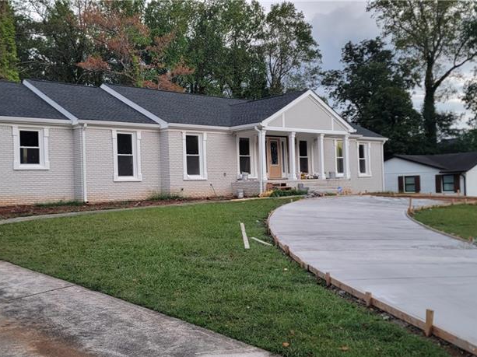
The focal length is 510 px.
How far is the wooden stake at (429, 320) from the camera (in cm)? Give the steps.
Endpoints: (430, 308), (428, 336)
Actual size ≈ 24.1 cm
Apparent size = √((430 − 428)² + (336 − 308)²) = 28 px
Depth = focal length × actual size / apparent size = 510 × 24.1 / 28 = 439.0 cm
